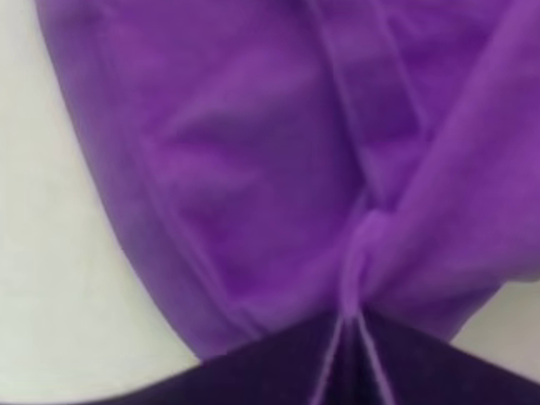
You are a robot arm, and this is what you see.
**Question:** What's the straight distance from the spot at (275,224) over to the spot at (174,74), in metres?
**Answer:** 0.046 metres

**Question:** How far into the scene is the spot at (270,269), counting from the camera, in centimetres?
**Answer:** 14.4 centimetres

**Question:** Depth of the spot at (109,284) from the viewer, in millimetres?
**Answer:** 142 millimetres

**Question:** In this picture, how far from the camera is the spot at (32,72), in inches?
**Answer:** 5.5 inches

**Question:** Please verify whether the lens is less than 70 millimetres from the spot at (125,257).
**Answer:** no

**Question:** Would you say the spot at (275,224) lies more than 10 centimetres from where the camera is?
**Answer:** yes

